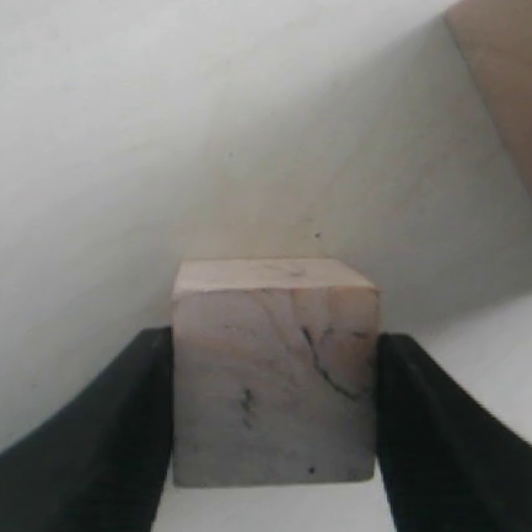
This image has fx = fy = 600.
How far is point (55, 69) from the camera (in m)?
0.15
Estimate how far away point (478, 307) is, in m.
0.16
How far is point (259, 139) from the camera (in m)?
0.15
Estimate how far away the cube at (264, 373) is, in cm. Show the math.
Actual span ≈ 3.7 cm
Endpoints: (175, 373), (374, 373)
Span in pixels = 374 - 175 = 199 px
Distance from the camera = focal length * actual span / span in pixels = 600 * 3.7 / 199 = 11.2 cm
